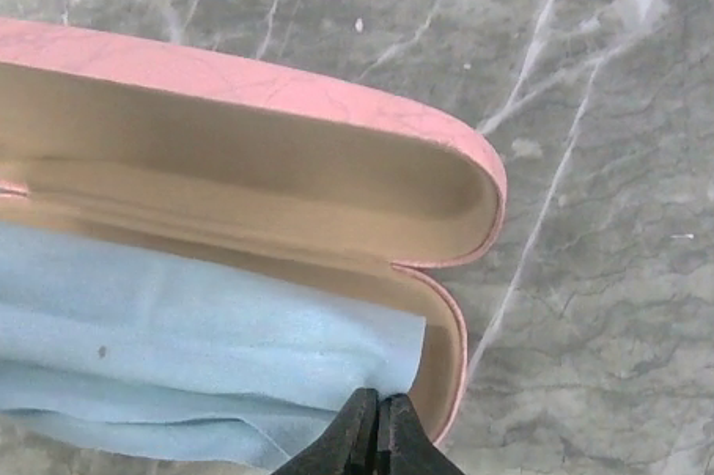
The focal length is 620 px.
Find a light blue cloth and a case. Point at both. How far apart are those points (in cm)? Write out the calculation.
Light blue cloth: at (120, 349), depth ≈ 13.8 cm
Case: at (294, 176), depth ≈ 15.6 cm
Gap across the image ≈ 5.6 cm
Depth gap = 15.6 - 13.8 = 1.8 cm
Distance = sqrt(gap across the image^2 + depth gap^2) = sqrt(5.6^2 + 1.8^2) = 5.9 cm
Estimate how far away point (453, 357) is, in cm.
17.0
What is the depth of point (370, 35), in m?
0.185
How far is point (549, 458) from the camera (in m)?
0.188
